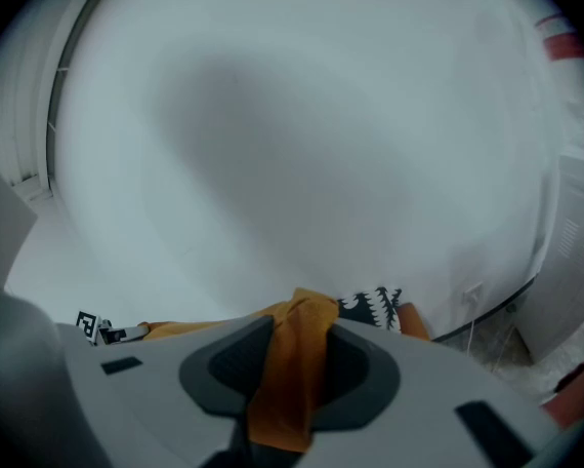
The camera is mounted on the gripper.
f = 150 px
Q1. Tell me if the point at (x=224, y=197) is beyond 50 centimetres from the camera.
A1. No.

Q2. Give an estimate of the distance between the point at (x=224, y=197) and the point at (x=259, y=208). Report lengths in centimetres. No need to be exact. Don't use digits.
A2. Nine centimetres.

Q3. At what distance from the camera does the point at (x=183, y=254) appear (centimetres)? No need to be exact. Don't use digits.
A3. Forty-seven centimetres.

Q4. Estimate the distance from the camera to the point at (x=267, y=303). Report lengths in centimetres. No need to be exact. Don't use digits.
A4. Fifty centimetres.

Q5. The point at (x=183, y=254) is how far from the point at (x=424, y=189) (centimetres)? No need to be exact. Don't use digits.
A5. Seventy-one centimetres.

